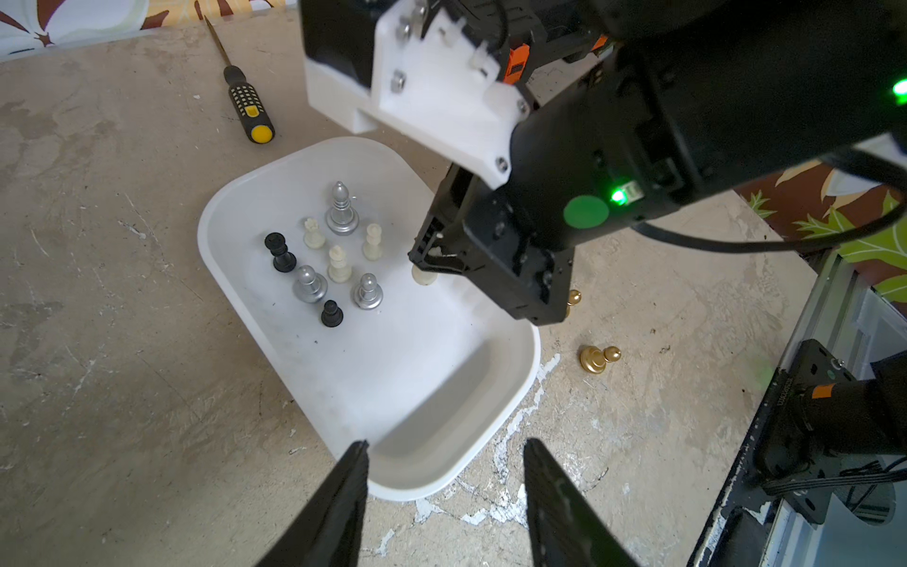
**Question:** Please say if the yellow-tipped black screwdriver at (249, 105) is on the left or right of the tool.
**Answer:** left

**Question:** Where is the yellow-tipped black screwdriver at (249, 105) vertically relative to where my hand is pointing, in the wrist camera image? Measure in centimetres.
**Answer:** up: 9.0

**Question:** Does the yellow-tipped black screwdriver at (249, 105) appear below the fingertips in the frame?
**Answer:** no

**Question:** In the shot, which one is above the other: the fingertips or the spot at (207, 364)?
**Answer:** the spot at (207, 364)

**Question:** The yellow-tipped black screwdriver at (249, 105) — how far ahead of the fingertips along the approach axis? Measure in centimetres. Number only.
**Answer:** 28.1

